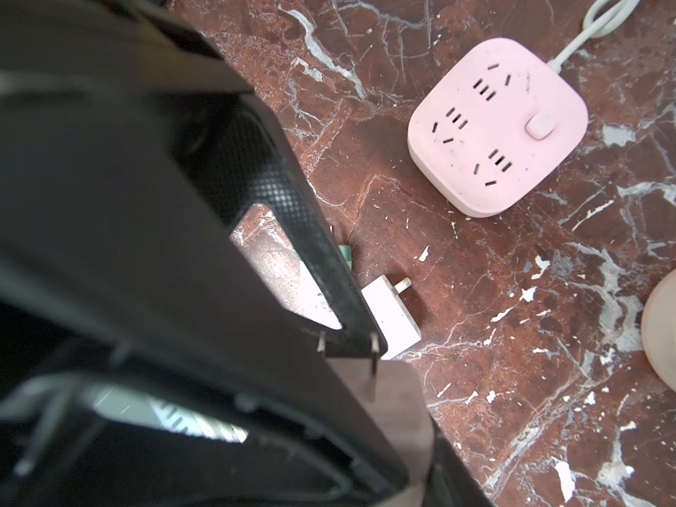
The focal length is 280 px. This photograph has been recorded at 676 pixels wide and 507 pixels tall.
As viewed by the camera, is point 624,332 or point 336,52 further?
point 336,52

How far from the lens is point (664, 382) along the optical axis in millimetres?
195

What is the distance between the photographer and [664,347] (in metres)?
0.181

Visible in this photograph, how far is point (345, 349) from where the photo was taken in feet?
0.297

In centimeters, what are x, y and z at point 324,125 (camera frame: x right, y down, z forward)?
(-1.3, -11.1, 26.7)

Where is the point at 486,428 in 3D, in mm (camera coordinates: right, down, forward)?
(120, 132, 228)

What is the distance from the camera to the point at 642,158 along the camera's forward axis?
202mm

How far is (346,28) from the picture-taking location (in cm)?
26.2

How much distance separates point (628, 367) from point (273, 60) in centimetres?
38.1

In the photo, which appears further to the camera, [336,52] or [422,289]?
[336,52]

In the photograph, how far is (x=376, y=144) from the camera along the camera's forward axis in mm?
253

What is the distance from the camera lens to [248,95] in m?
0.071

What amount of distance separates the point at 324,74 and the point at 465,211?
0.175m

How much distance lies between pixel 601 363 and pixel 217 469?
269 mm

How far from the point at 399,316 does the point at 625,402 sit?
17.3 centimetres

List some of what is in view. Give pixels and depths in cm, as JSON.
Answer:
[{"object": "pink square power strip", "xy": [497, 127], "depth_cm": 20.0}]

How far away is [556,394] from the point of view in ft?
0.706

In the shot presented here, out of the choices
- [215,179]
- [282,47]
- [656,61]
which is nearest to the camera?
[215,179]
